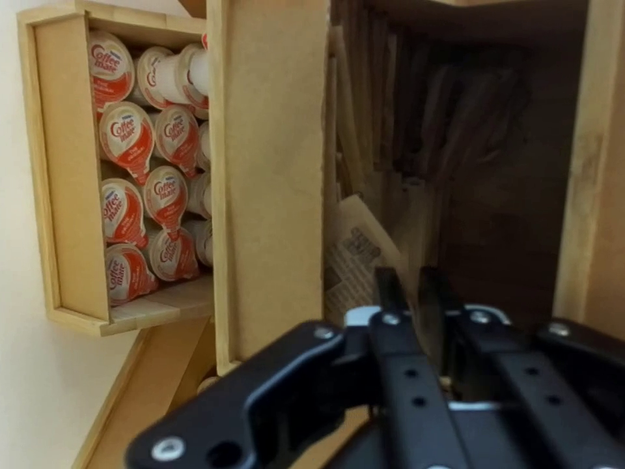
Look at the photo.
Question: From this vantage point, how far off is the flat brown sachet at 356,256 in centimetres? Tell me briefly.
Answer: The flat brown sachet at 356,256 sits about 19.0cm away.

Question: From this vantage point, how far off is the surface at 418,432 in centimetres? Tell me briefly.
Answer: The surface at 418,432 sits about 7.8cm away.

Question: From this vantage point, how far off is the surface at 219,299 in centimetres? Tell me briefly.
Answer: The surface at 219,299 sits about 20.5cm away.

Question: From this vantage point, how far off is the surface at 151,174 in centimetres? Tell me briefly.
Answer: The surface at 151,174 sits about 28.8cm away.

